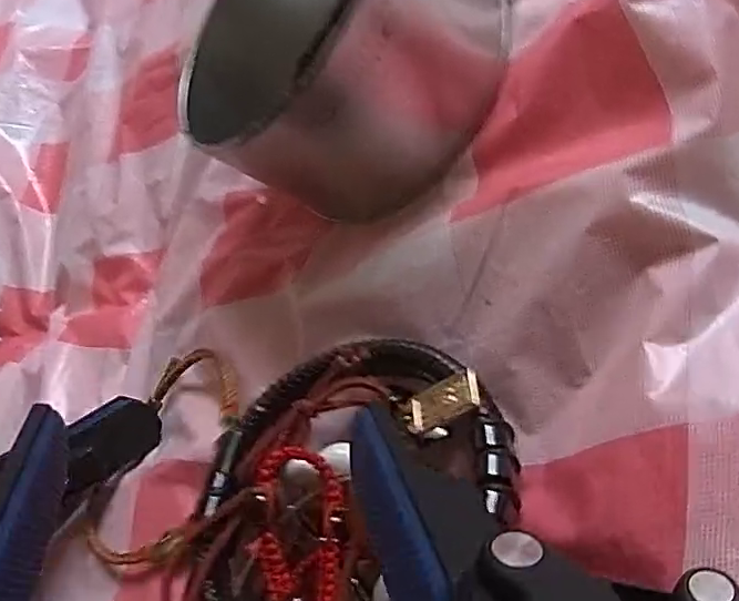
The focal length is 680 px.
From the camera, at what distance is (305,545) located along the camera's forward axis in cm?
13.5

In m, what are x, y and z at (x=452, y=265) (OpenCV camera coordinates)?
(0.019, -0.008, 0.158)

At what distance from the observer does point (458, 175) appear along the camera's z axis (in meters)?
0.18

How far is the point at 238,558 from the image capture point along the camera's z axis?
0.14 meters

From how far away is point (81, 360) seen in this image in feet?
0.93

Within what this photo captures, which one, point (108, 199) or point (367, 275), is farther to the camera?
point (108, 199)

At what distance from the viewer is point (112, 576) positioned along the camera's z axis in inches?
7.48

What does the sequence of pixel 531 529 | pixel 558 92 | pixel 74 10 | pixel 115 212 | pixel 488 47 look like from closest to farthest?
pixel 531 529 → pixel 558 92 → pixel 488 47 → pixel 115 212 → pixel 74 10

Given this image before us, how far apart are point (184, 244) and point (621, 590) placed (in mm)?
220

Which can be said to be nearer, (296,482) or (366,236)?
(296,482)

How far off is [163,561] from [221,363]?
0.215 feet

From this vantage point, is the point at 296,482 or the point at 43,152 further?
the point at 43,152

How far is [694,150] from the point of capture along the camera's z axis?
0.389 ft

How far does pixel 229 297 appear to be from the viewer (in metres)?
0.22

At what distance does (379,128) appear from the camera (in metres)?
0.17

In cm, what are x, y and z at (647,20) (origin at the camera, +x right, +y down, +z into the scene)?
(6.2, -5.6, 12.7)

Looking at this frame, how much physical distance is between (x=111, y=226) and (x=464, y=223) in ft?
0.72

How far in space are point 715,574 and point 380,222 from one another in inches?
5.27

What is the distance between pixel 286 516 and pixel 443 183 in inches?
3.69

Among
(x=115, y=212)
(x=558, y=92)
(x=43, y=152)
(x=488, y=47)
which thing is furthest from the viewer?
(x=43, y=152)

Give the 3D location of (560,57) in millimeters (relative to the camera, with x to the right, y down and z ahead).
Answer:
(47, -56, 151)

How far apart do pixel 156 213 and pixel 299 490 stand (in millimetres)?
202

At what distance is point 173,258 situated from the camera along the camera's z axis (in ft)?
0.88
